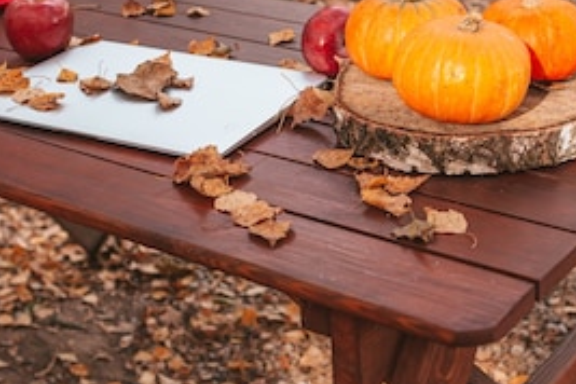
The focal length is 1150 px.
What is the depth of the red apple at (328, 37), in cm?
245.7
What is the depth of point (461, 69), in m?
2.012
